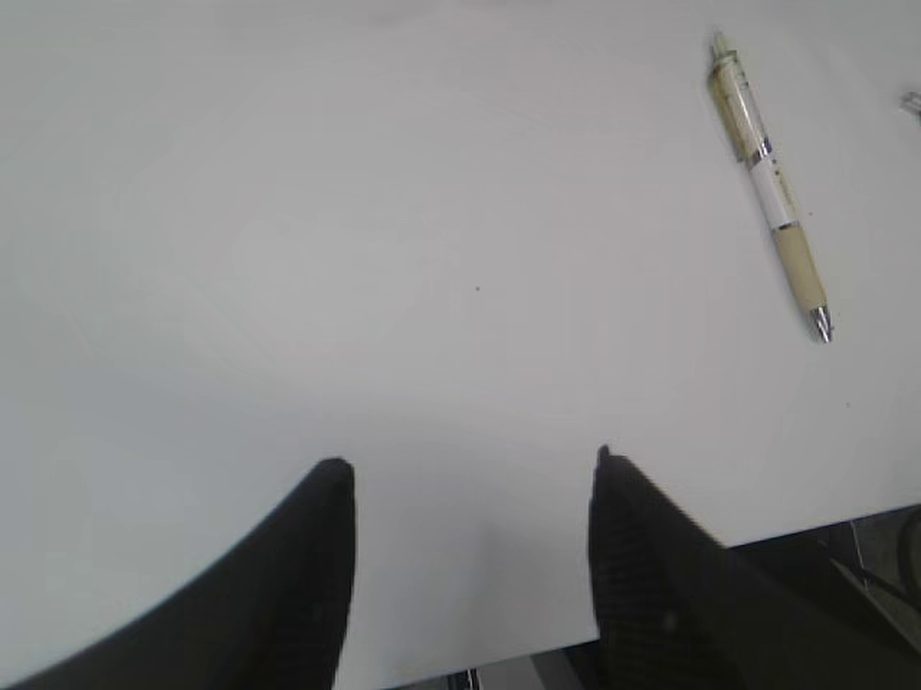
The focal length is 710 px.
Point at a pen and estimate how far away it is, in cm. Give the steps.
Pixel: (730, 89)
Edge pixels: (712, 43), (829, 340)
Size in the image = sqrt((829 - 712)^2 + (340 - 43)^2) = 319 px
Physical size: about 14.6 cm
Distance from the camera = focal length * physical size / size in the image = 710 * 14.6 / 319 = 32.5 cm
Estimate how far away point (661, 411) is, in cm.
31.4
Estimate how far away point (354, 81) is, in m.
0.32
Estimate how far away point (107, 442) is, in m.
0.30
